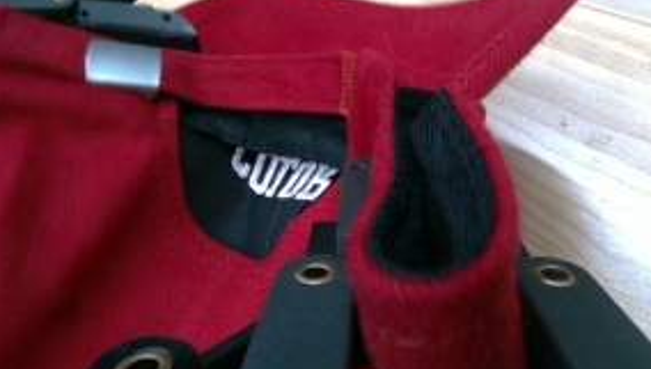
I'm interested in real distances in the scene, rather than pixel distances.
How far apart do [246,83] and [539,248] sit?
0.136 meters

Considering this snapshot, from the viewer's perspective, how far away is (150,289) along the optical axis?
0.199 metres

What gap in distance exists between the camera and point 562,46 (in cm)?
24.5

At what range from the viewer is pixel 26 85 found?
0.171m

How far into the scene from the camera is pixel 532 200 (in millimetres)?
212

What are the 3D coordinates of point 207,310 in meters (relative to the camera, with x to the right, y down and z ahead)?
(-0.045, 0.048, 0.196)

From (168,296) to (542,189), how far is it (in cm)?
16.2

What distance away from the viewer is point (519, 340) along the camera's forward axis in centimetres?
6.6

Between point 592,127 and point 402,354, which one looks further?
point 592,127

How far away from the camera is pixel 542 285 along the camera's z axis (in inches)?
2.91

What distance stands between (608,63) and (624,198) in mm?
74

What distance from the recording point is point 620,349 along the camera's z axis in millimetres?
58

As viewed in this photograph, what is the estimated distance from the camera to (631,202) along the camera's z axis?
0.193 m

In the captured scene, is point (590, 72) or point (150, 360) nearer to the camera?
point (150, 360)

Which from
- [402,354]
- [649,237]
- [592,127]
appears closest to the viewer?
[402,354]

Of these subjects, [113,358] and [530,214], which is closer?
[113,358]

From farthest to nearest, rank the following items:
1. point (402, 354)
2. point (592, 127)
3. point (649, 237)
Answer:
point (592, 127) > point (649, 237) > point (402, 354)

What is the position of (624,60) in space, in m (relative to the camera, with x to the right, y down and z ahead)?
(0.142, -0.059, 0.225)

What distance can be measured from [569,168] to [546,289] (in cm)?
16.0

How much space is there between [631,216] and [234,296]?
0.161m

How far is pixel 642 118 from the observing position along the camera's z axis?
0.207 meters

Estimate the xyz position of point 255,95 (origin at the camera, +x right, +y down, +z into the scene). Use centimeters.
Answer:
(-2.7, -3.5, 19.8)

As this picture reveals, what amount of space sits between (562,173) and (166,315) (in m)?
0.175
